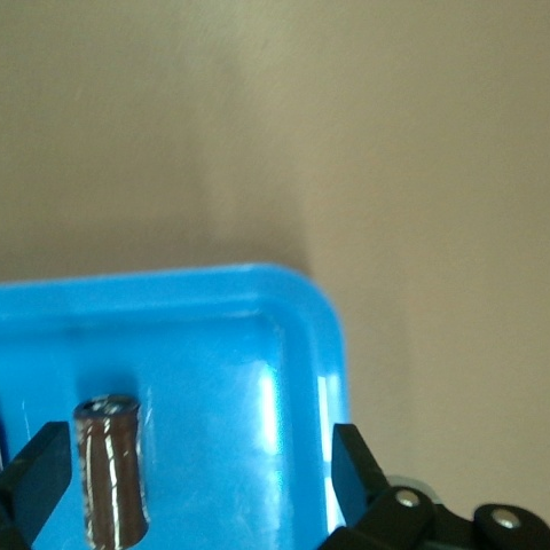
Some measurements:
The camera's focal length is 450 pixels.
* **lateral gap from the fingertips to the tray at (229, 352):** right by 1 centimetre
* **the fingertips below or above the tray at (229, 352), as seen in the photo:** below
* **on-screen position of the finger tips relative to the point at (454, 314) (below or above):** below
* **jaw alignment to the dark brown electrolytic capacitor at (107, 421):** left by 4 centimetres and up by 0 centimetres
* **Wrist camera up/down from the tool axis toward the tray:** up
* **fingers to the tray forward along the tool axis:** 5 centimetres
